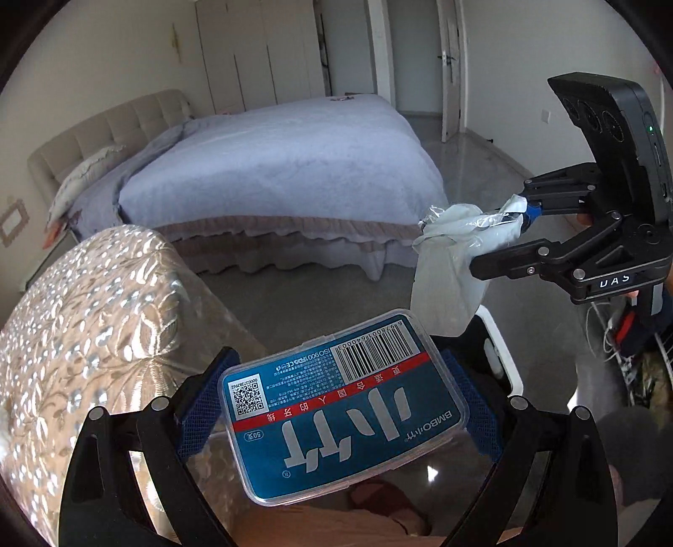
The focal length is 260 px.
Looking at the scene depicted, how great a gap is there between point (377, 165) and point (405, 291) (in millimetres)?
426

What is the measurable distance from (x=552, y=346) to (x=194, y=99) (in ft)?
12.154

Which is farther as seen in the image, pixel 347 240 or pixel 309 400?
pixel 347 240

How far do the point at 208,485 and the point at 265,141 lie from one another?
0.851m

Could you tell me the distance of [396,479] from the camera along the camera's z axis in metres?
0.453

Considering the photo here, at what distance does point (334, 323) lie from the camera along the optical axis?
80.1cm

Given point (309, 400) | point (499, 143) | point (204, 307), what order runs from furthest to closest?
point (499, 143), point (204, 307), point (309, 400)

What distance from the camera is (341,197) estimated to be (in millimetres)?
690

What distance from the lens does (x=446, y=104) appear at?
1.966m

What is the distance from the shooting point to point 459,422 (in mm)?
71

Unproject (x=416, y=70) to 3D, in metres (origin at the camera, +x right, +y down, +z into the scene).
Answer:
(1.078, -2.901, 2.563)

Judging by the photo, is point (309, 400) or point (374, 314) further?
point (374, 314)

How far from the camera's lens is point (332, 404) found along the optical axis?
0.078m

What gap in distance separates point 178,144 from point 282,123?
880 millimetres

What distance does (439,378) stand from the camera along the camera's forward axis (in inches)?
3.22

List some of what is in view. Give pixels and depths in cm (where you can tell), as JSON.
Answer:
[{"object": "clear plastic box", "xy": [341, 404]}, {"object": "bag", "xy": [454, 269], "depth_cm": 14.3}]

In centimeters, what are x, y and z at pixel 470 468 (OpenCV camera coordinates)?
(31.3, 44.1, 43.4)

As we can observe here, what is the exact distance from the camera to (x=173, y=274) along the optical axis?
19.8 cm
